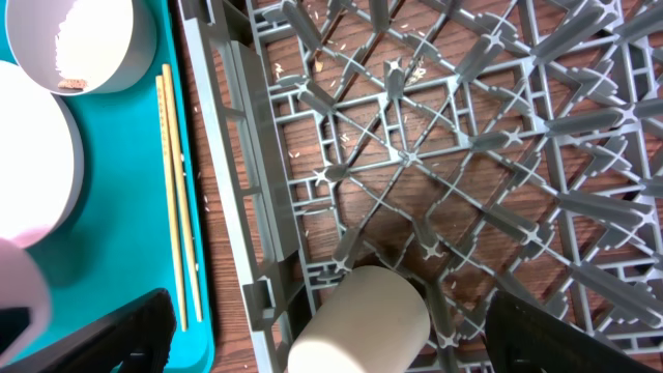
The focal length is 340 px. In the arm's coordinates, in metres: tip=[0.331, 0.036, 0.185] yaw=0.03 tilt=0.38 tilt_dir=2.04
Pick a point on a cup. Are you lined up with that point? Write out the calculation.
Cup: at (362, 321)
Going straight down, the gripper lands at: (366, 211)
Gap right in the image ≈ 0.003 m
Gap up in the image ≈ -0.053 m
Image right, in the arm's axes = (cos(yaw), sin(yaw)) = (cos(0.03), sin(0.03)) = (1.000, 0.030)
Image up, in the arm's axes = (-sin(yaw), cos(yaw)) = (-0.030, 1.000)
Move = gap right · image right + gap up · image up = 0.003 · (1.000, 0.030) + (-0.053) · (-0.030, 1.000) = (0.005, -0.053) m
Target = tip + move = (0.331, 0.036) + (0.005, -0.053) = (0.336, -0.017) m
Length of the move = √(0.005² + (-0.053)²) = 0.053 m
Lined up (within 0.02 m)? 0.053 ≥ 0.02, so no
